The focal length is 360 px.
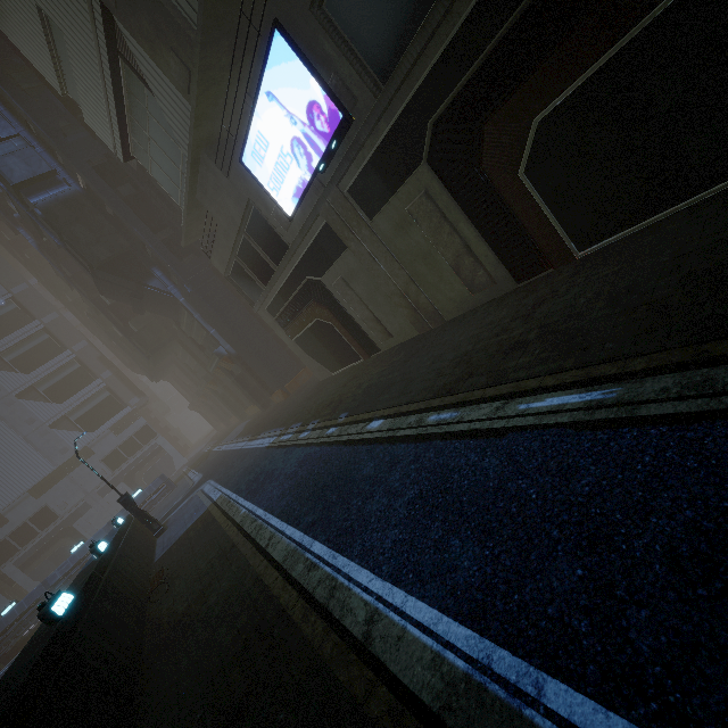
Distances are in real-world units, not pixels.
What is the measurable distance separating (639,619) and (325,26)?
12562 millimetres

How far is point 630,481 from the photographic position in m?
3.53

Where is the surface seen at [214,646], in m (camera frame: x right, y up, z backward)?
(-2.70, -5.10, -6.56)

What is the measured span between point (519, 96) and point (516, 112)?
11.2 inches

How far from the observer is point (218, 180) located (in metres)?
16.4

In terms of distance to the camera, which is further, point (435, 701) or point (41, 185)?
point (41, 185)

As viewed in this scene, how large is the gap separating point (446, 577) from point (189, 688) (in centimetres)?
520

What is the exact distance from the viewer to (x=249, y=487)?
47.5 ft

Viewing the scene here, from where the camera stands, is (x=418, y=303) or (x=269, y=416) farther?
(x=269, y=416)

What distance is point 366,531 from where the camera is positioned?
6059mm

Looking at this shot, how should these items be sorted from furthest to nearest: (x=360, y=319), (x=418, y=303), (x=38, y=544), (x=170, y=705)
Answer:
(x=38, y=544) → (x=360, y=319) → (x=418, y=303) → (x=170, y=705)

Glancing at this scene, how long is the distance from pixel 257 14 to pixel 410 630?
16.9 metres

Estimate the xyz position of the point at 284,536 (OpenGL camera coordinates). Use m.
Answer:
(-1.79, -3.91, -8.26)

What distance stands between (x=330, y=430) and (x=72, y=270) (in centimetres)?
3988

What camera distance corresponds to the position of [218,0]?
1055 cm

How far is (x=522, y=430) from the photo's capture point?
5309 mm

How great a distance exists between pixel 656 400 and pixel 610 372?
0.93 m

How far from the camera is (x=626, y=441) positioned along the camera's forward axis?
392 cm

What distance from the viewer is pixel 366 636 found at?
14.2ft

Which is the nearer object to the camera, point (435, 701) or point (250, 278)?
point (435, 701)

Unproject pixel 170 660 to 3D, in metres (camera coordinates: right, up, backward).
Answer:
(-3.92, -5.99, -7.36)

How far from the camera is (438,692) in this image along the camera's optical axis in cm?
324

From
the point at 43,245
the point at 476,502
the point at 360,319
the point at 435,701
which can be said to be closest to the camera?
the point at 435,701
